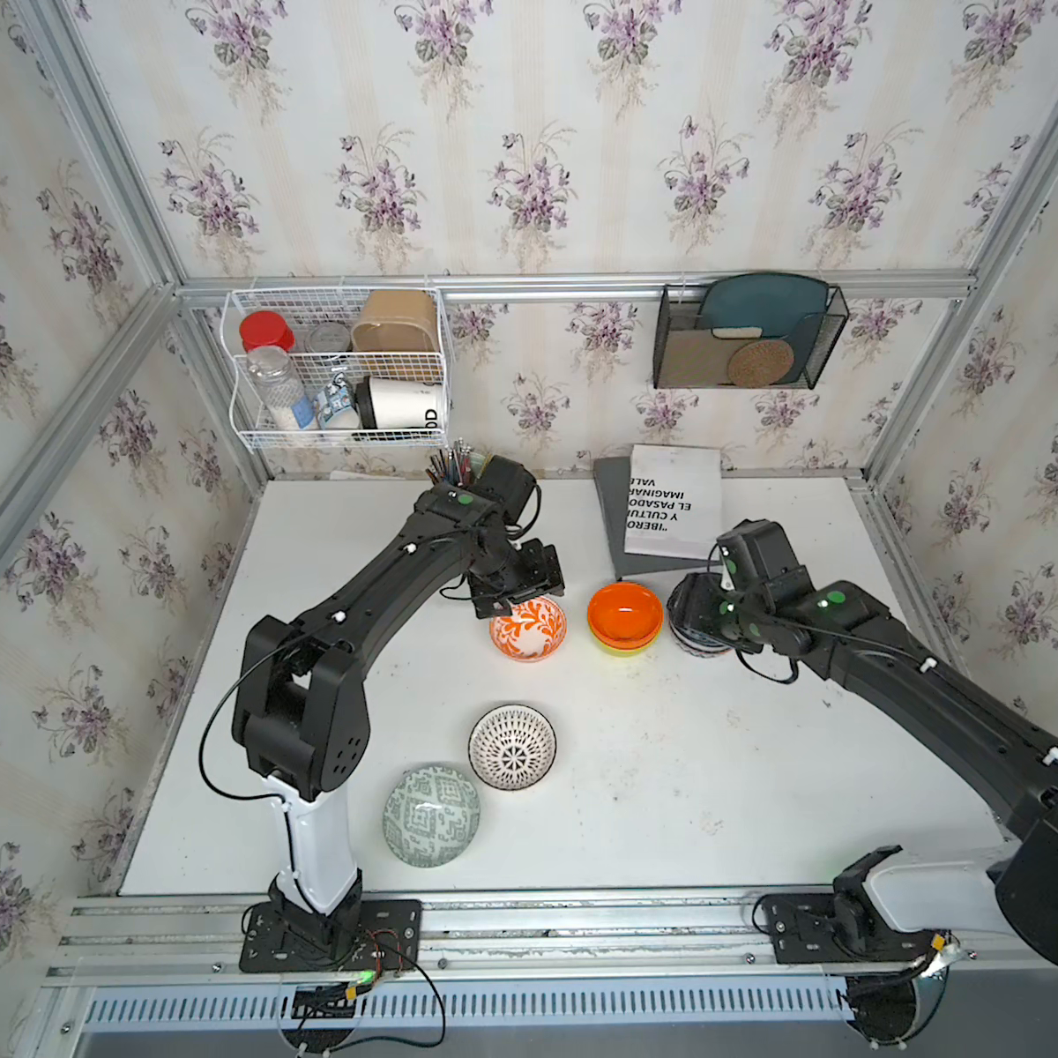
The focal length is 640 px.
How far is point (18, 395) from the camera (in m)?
0.709
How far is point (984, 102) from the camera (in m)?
0.811
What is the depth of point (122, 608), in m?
0.876
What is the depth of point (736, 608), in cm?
68.9
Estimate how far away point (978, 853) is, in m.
0.528
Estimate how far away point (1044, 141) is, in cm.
82.3
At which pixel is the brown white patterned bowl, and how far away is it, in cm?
(512, 747), 87.7 cm
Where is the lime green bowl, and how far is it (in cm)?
(616, 653), 97.7 cm
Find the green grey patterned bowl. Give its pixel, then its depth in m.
(432, 811), 0.829 m
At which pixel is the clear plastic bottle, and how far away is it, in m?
(275, 379), 0.868 m
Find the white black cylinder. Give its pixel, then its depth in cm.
(382, 403), 93.8 cm
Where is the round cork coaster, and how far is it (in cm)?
(752, 363), 99.0 cm
